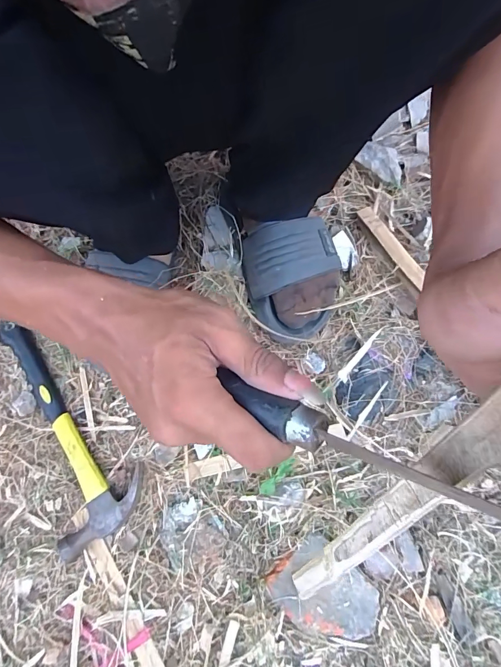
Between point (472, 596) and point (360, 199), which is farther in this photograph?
point (360, 199)

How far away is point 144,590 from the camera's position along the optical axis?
34.4 centimetres

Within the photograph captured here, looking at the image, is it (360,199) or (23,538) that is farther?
(360,199)

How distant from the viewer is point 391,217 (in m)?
0.515

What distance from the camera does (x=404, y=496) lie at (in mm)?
194

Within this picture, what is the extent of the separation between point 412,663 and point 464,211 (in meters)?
0.392

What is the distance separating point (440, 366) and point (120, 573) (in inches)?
15.83

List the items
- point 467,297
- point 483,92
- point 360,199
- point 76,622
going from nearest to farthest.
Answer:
point 467,297 → point 483,92 → point 76,622 → point 360,199

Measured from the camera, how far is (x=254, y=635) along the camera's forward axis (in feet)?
1.083

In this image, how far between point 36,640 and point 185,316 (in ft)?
1.153

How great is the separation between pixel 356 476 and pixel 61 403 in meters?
0.319

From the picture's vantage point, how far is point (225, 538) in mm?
361

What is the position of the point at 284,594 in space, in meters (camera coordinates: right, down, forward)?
(0.031, 0.238, 0.341)

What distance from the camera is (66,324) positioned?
217mm

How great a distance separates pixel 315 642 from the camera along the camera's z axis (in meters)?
0.337

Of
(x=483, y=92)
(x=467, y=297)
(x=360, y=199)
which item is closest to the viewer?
(x=467, y=297)

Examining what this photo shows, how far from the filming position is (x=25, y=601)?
34.5cm

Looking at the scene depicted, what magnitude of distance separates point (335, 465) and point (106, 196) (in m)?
0.324

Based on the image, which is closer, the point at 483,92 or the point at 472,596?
the point at 483,92

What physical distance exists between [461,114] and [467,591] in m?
0.401

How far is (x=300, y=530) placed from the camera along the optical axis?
358 millimetres

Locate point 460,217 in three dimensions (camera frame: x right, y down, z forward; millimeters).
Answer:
(98, -54, 175)

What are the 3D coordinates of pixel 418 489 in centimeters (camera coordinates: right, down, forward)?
(8.2, 7.7, 18.4)
